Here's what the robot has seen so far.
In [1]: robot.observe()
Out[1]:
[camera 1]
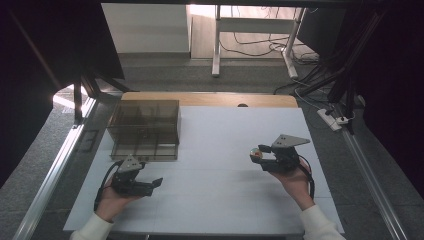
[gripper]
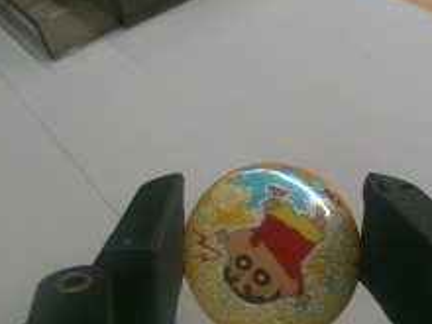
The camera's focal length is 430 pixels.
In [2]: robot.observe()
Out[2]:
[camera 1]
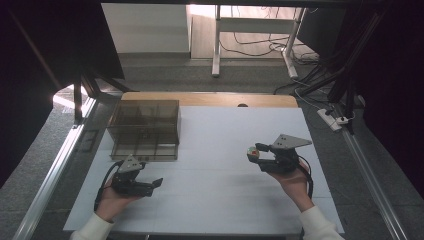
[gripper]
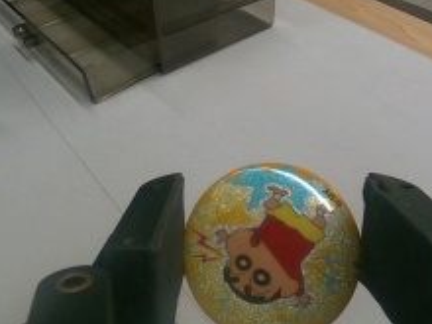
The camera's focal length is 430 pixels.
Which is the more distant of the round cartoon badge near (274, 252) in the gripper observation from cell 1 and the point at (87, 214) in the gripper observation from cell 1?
point at (87, 214) in the gripper observation from cell 1
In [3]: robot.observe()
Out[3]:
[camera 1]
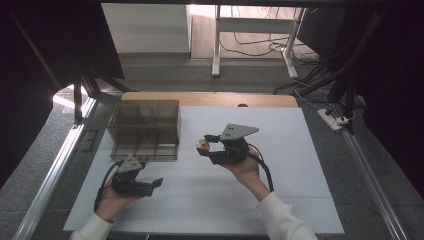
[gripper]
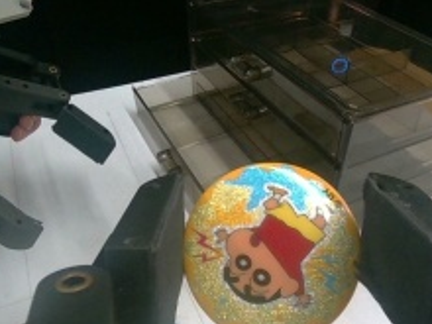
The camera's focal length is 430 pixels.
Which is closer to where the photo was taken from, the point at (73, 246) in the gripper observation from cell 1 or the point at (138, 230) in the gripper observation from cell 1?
point at (138, 230) in the gripper observation from cell 1
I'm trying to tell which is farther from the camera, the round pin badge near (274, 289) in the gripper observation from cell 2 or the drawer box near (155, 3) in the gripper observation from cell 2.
drawer box
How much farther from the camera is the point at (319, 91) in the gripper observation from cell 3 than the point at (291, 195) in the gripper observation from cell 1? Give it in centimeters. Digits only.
16.9
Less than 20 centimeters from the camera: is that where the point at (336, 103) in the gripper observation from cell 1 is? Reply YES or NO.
NO
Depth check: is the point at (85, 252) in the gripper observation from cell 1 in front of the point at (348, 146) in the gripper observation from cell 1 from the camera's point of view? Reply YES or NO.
YES
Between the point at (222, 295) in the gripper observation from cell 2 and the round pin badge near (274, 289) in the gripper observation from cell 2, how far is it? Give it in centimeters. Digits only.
1.0
